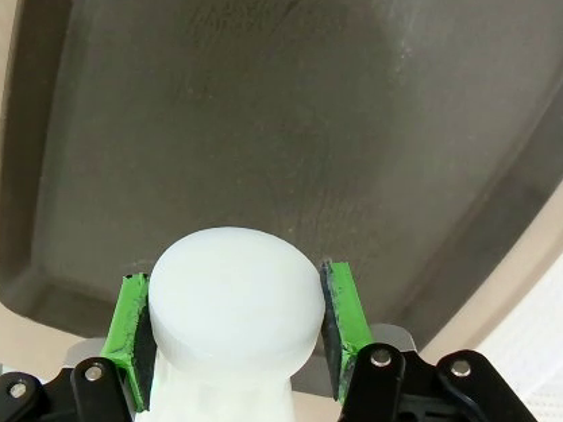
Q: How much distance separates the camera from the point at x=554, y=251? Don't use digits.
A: Three hundred nineteen millimetres.
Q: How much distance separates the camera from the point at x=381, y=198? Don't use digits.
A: Two hundred eighty millimetres.
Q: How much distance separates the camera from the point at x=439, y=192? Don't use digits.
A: Two hundred seventy-nine millimetres.
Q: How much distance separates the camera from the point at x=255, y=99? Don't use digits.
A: Two hundred thirty-nine millimetres.
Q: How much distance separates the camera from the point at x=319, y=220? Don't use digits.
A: Two hundred eighty-eight millimetres.
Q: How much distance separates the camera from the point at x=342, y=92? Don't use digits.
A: Two hundred thirty-nine millimetres.
